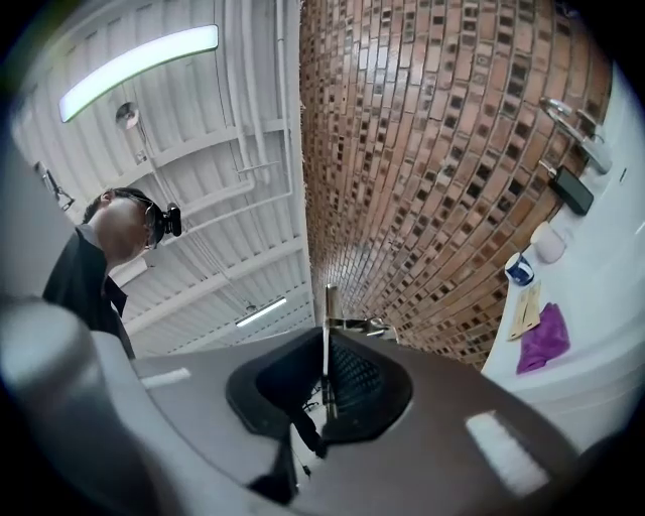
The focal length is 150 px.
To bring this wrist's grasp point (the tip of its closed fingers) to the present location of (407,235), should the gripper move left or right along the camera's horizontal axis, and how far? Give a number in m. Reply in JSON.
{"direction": "right", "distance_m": 0.439}

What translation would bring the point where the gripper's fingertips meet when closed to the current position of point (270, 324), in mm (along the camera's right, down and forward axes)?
(-1697, 2116, 4115)

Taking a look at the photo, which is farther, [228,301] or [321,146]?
[228,301]

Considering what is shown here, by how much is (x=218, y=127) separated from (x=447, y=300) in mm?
2248

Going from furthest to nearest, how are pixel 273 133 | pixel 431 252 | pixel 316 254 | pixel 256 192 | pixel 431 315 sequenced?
pixel 316 254, pixel 256 192, pixel 273 133, pixel 431 315, pixel 431 252

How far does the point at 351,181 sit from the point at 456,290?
87.8 centimetres

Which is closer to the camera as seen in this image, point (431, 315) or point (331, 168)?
point (431, 315)

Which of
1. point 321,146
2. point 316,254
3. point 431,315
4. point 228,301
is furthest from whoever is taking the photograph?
point 228,301

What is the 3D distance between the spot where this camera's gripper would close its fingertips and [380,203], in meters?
0.85

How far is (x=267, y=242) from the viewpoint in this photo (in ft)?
7.67

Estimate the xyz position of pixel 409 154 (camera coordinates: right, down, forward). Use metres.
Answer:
(0.363, -0.430, 0.549)

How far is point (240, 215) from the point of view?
5.821 ft

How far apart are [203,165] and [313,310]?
13.702ft

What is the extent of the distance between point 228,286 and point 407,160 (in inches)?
116.64

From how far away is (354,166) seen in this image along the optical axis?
2.806 ft

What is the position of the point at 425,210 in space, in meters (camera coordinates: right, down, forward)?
(0.453, -0.195, 0.609)

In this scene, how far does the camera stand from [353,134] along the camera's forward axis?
0.73 m

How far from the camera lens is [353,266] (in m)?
1.38

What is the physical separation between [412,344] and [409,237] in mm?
938

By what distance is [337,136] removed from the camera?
0.84 meters

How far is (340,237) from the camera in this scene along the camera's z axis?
135.6 cm

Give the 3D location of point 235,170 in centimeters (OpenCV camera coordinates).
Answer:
(-98.7, -88.8, 138.3)

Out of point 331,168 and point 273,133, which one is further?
point 273,133

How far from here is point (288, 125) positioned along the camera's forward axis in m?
1.06

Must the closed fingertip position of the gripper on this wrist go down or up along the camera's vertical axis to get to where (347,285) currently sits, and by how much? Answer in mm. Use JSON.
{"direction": "down", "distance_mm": 313}

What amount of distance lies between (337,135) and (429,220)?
763 millimetres

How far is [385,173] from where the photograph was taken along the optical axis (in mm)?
701
